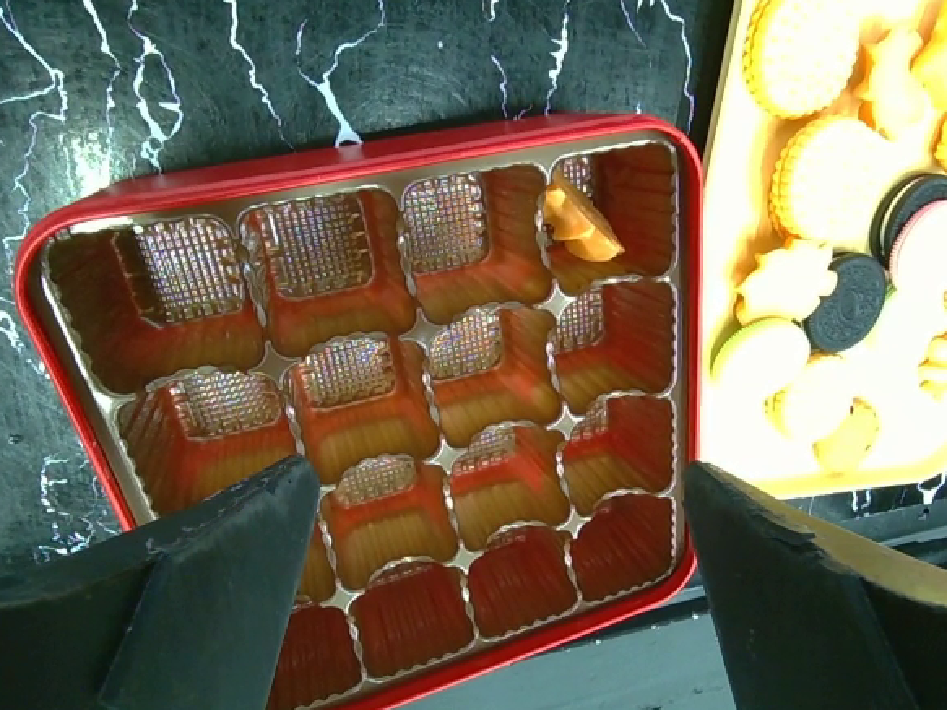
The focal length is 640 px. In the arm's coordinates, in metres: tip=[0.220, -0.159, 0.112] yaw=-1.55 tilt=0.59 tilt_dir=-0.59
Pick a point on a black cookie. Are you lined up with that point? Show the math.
Black cookie: pixel (845, 316)
Spot straight below the gripper: (436, 377)
Error right in the image ≈ 0.198 m
Error up in the image ≈ -0.004 m
Image right, in the arm's axes = (cos(yaw), sin(yaw)) = (cos(-1.55), sin(-1.55)) = (0.021, -1.000)
Image up, in the arm's axes = (-sin(yaw), cos(yaw)) = (1.000, 0.021)
Move = error right × image right + error up × image up = 0.198 × (0.021, -1.000) + (-0.004) × (1.000, 0.021) = (0.000, -0.198) m
New position = tip + move = (0.220, -0.159) + (0.000, -0.198) = (0.220, -0.357) m
Distance to move = √(0.000² + (-0.198)²) = 0.198 m
Lined up (within 0.02 m)? 0.198 ≥ 0.02, so no
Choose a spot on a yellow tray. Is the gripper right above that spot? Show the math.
Yellow tray: pixel (925, 432)
Spot straight below the gripper: (436, 377)
Error right in the image ≈ 0.294 m
Error up in the image ≈ -0.085 m
Image right, in the arm's axes = (cos(yaw), sin(yaw)) = (cos(-1.55), sin(-1.55)) = (0.021, -1.000)
Image up, in the arm's axes = (-sin(yaw), cos(yaw)) = (1.000, 0.021)
Move = error right × image right + error up × image up = 0.294 × (0.021, -1.000) + (-0.085) × (1.000, 0.021) = (-0.079, -0.296) m
New position = tip + move = (0.220, -0.159) + (-0.079, -0.296) = (0.141, -0.455) m
Distance to move = √((-0.079)² + (-0.296)²) = 0.306 m
Lined up (within 0.02 m)? 0.306 ≥ 0.02, so no
